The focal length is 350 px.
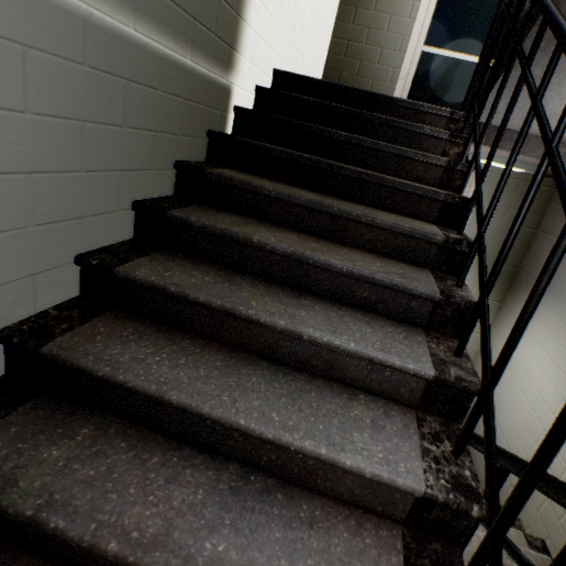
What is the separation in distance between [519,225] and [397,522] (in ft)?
3.17

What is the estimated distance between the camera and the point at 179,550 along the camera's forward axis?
854 mm

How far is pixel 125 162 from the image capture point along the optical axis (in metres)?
1.45

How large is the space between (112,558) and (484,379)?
1.02 meters

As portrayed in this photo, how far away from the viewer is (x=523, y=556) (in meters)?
0.80

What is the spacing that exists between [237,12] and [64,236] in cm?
154

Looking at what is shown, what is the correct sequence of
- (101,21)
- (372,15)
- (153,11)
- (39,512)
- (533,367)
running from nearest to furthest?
(39,512) < (101,21) < (153,11) < (533,367) < (372,15)

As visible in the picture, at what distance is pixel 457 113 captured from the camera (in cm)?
237

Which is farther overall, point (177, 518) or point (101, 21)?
point (101, 21)

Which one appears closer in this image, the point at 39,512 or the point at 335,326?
the point at 39,512

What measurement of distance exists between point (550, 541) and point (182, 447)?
309 cm

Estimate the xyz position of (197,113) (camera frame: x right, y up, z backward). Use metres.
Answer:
(-0.44, 0.88, -1.83)

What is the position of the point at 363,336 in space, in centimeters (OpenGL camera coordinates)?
(29, -19, -125)

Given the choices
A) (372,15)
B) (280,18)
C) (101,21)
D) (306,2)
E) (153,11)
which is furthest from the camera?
(372,15)

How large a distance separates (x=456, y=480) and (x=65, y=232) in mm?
1473

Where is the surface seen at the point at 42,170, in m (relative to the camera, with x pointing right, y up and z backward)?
(-0.73, 0.35, -1.12)

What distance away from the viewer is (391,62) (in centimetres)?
390

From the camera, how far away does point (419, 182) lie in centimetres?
207

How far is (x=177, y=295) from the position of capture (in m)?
1.29

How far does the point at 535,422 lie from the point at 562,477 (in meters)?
0.55

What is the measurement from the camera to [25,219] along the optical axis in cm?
112

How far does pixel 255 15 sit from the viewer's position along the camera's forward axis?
2092 mm

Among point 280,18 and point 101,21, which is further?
point 280,18
